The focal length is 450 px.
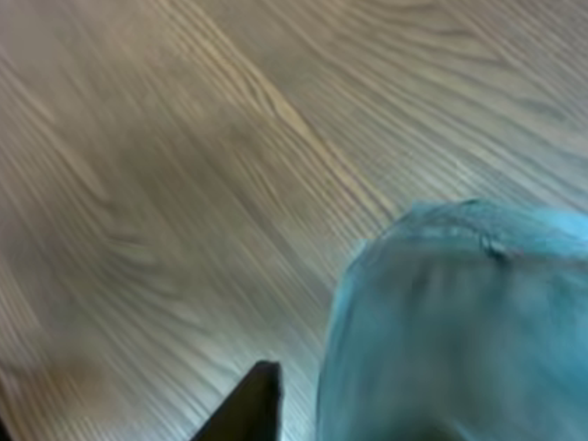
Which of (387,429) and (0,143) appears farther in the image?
(0,143)

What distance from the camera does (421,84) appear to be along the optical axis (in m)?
0.310

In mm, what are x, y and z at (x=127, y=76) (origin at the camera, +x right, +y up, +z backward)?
(-142, 124, -395)

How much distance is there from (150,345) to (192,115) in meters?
0.186

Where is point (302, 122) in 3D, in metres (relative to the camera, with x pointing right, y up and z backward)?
(0.007, 0.073, -0.337)

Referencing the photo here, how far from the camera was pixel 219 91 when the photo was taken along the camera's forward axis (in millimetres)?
363

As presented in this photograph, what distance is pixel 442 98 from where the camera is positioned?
305mm

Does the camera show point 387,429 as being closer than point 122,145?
Yes

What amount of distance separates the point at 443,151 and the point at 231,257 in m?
0.172

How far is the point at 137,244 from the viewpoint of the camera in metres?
0.375

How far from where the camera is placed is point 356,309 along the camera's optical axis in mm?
308

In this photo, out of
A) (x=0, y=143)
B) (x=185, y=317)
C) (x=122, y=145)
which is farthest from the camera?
(x=0, y=143)

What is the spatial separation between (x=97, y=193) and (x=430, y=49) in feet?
0.958

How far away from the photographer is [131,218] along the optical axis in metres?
0.380

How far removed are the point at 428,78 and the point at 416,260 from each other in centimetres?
12.6

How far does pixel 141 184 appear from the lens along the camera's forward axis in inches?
14.94

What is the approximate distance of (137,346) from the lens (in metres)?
0.366

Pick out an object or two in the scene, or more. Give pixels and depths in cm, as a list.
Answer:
- jeans [546, 318]: 26.6 cm
